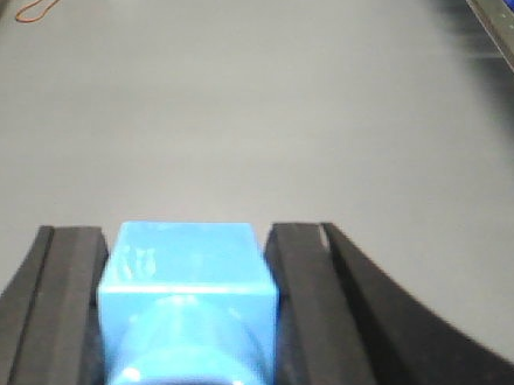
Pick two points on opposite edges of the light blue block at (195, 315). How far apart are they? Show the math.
Real size: about 3.0 cm
Edge pixels: (98, 314), (278, 316)
Size in the image = sqrt((278 - 98)^2 + (316 - 314)^2) = 180 px
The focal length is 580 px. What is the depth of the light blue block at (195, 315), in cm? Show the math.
Depth = focal length * real size / size in the image = 580 * 3.0 / 180 = 9.7 cm
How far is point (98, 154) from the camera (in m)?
1.706
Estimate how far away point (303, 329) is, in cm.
8.9
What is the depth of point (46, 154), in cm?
171.6
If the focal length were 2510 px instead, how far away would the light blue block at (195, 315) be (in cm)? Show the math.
Depth = focal length * real size / size in the image = 2510 * 3.0 / 180 = 41.8 cm
